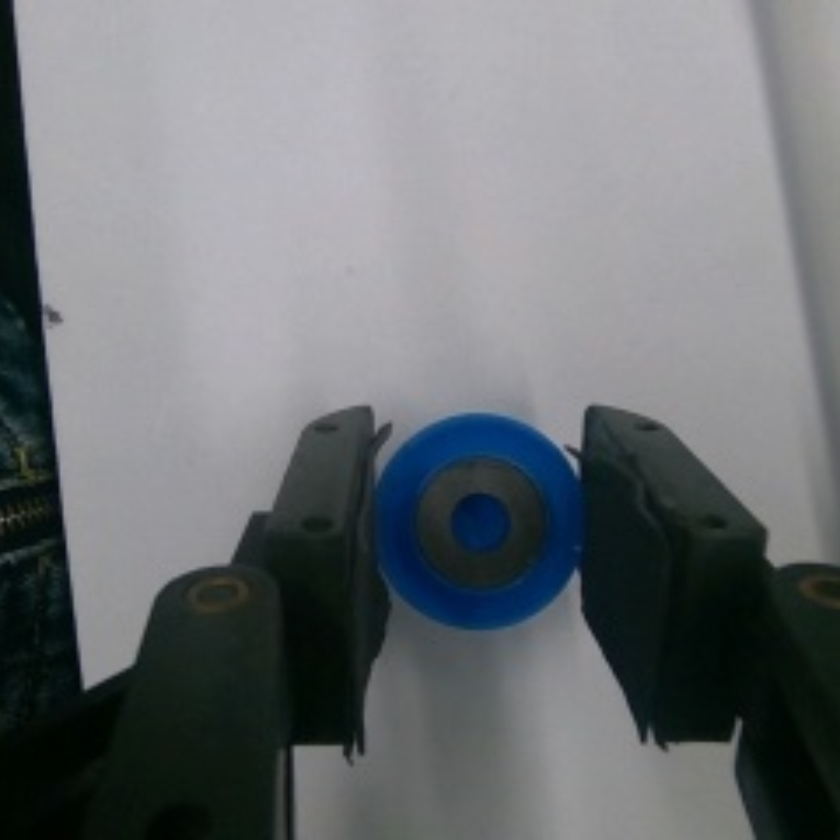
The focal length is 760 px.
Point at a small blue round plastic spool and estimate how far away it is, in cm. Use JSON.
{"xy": [470, 435], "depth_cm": 9.0}
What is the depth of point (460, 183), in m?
0.12
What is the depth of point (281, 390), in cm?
11.9
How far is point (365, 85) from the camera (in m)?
0.12
